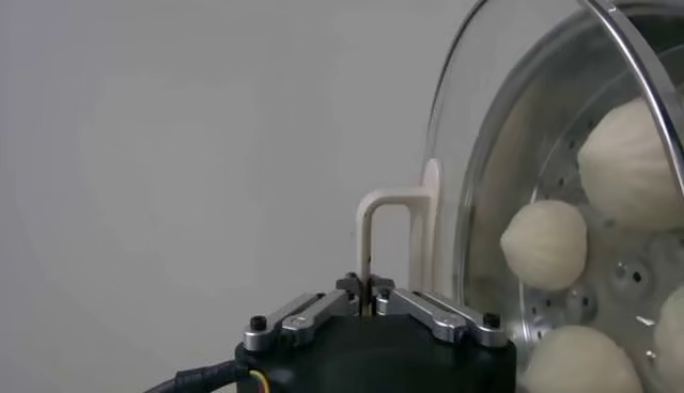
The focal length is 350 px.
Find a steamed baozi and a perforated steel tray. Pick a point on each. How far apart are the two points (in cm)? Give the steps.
Steamed baozi: at (546, 245), depth ~ 27.3 cm
Perforated steel tray: at (630, 280), depth ~ 22.9 cm
Gap in the image plane ~ 3.5 cm
Depth gap = 27.3 - 22.9 = 4.4 cm
Straight-line distance = sqrt(gap in the image plane**2 + depth gap**2) = sqrt(3.5**2 + 4.4**2) = 5.6 cm
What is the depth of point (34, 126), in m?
0.503
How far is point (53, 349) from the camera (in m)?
0.561
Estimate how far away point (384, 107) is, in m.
0.515
